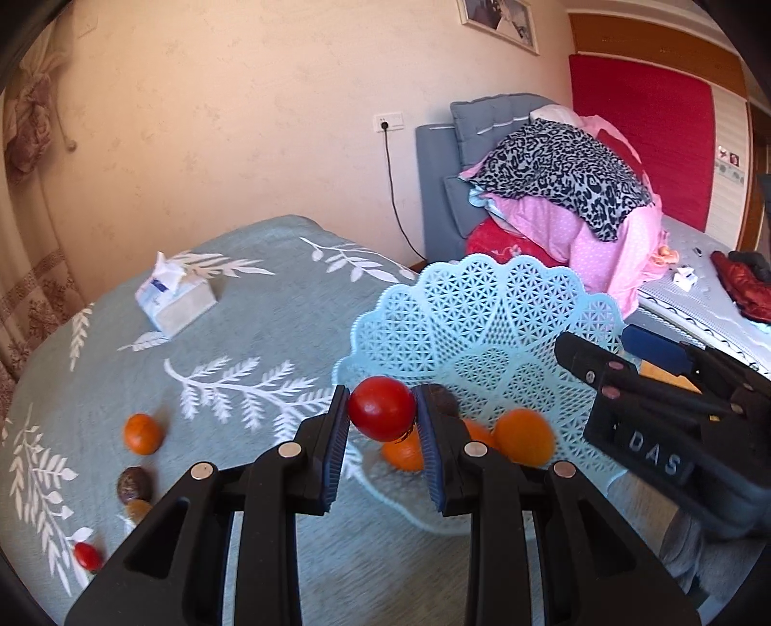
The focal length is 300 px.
What's the minimum gripper opening that fits around the red tomato located at (x=381, y=407)? No need to be exact. Write numbers in words. Three centimetres.
Tell me: the red tomato located at (x=381, y=407) or the tissue pack located at (x=175, y=296), which is nearer the camera? The red tomato.
